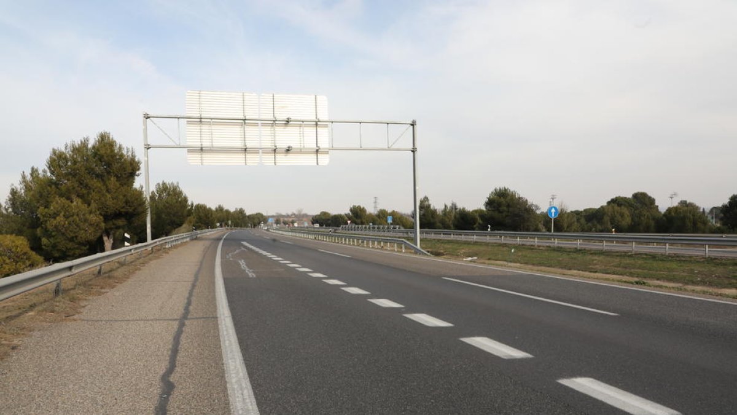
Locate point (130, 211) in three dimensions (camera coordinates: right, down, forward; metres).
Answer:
(-19.24, 0.35, 41.16)

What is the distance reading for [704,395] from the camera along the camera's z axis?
4.36m

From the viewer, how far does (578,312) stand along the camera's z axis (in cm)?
881

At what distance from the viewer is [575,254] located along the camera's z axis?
26.9 m

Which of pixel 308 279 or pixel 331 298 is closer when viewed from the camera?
pixel 331 298

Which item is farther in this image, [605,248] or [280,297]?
[605,248]

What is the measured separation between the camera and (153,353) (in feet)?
20.1

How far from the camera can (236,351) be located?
6.16 m

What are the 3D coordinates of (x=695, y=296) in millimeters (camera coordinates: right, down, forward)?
(6850, 1865, 10664)

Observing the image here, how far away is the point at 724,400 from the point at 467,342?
2.87 metres

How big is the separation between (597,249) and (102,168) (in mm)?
37081

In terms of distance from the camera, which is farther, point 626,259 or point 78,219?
point 78,219

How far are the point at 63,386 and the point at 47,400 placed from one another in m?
0.40

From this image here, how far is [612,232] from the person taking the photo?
5106 cm

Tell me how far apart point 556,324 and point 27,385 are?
6722 millimetres

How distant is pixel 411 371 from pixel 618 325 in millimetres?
4073

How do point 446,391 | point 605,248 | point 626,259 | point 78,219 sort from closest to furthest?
1. point 446,391
2. point 626,259
3. point 605,248
4. point 78,219

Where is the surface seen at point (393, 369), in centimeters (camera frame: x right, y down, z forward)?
(26, 170, 534)

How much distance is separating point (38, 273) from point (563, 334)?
8.48m

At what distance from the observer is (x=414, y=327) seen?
24.9 feet

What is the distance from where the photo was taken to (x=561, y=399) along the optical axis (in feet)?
14.2

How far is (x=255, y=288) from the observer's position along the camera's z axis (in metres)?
12.6

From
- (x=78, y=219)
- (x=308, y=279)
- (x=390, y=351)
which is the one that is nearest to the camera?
(x=390, y=351)
